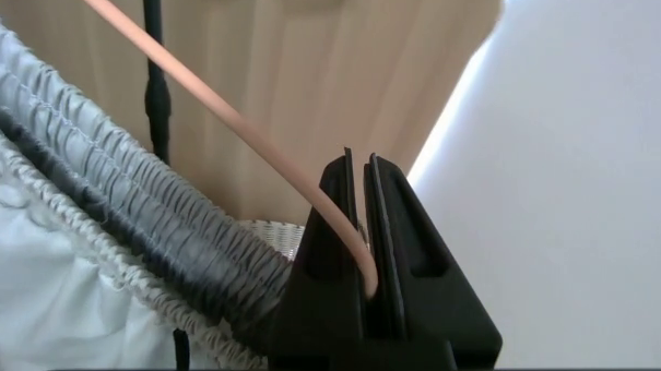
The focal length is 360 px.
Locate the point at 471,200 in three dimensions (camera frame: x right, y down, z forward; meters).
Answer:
(0.374, 0.039, 0.929)

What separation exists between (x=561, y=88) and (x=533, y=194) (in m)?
0.232

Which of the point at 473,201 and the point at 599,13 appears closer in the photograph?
the point at 599,13

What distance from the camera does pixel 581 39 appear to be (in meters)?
0.660

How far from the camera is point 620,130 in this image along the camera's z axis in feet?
2.066

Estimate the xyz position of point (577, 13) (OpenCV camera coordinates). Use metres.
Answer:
(0.475, -0.331, 0.660)

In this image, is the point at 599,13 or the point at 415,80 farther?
the point at 415,80

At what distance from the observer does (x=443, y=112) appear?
982 millimetres

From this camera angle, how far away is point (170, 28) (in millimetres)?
635

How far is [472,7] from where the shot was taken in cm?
76.2

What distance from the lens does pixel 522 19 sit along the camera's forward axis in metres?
0.747

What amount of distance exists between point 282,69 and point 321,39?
10.9 cm

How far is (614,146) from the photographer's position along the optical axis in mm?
639

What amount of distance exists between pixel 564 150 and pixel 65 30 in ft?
3.070

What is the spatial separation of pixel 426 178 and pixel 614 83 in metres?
0.509

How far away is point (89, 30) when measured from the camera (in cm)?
57.2

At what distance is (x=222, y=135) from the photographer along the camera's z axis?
2.830 feet

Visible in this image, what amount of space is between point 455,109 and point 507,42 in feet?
0.671

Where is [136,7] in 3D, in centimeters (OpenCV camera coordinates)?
(-32.4, -29.8, 58.2)

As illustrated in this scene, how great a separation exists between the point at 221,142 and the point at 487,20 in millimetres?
695
